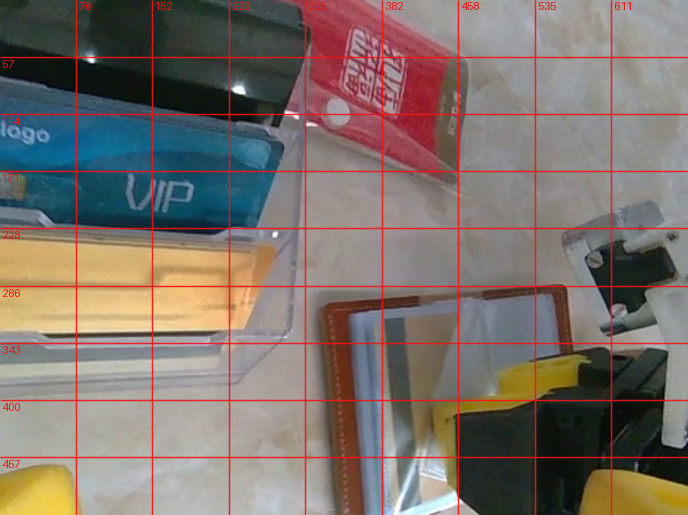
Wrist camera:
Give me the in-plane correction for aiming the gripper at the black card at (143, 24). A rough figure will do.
52 millimetres to the left, then 67 millimetres up.
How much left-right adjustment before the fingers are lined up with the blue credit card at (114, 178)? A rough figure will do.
64 millimetres to the left.
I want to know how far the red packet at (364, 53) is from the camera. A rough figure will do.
About 274 millimetres.
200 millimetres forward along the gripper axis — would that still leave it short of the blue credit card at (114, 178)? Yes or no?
No.
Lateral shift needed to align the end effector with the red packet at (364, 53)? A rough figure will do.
16 millimetres to the right.
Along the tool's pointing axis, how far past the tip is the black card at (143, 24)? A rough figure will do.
About 107 millimetres.
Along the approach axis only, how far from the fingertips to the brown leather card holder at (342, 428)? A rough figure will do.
About 125 millimetres.
